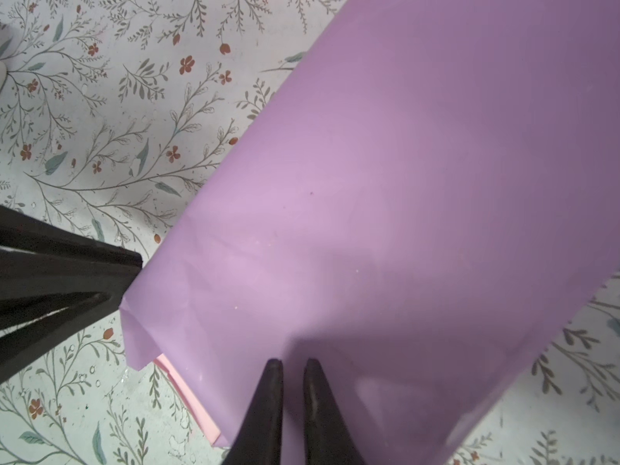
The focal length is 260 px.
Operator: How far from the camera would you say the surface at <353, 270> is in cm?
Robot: 9.4 cm
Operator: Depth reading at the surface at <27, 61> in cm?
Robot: 27.9 cm
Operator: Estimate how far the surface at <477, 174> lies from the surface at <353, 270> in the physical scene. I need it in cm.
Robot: 5.1 cm
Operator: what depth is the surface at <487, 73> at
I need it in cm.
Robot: 9.3 cm
